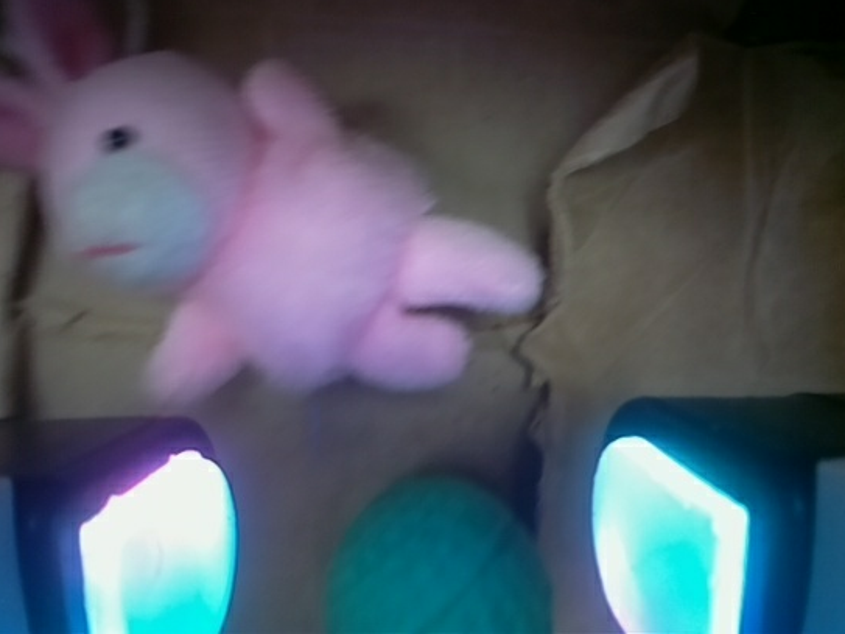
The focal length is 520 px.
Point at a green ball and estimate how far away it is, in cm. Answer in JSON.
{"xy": [436, 556], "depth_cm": 7.9}
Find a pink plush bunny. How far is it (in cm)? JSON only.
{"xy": [298, 245], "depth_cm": 7.5}
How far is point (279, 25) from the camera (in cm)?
10.0
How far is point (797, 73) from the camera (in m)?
0.102
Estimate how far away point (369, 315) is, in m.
0.082
